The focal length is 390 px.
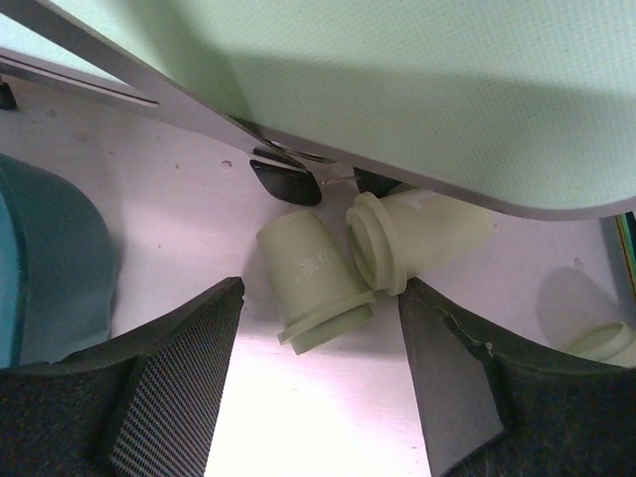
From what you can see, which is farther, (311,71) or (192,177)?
(192,177)

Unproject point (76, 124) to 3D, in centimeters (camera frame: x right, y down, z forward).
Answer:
(-10.0, -4.7, 15.7)

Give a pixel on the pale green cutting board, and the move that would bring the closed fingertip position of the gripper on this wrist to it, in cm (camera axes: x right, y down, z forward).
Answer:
(397, 79), offset (2.1, -5.0, -7.2)

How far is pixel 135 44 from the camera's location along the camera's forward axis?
8.6cm

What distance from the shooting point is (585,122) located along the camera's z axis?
0.073 meters

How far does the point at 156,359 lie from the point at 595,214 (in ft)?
0.344

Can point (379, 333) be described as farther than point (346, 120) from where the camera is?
Yes

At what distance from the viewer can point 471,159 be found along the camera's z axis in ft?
0.294

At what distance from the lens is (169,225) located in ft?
0.504

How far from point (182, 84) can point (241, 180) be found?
60mm

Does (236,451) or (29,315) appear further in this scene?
(236,451)

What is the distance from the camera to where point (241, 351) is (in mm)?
150

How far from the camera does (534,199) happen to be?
0.095m

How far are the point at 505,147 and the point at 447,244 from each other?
46 mm

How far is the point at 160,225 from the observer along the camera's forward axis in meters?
0.154

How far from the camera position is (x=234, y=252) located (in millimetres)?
151

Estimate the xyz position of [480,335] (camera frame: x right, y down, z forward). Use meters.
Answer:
(0.036, 0.021, 0.087)

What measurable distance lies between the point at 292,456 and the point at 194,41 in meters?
0.142
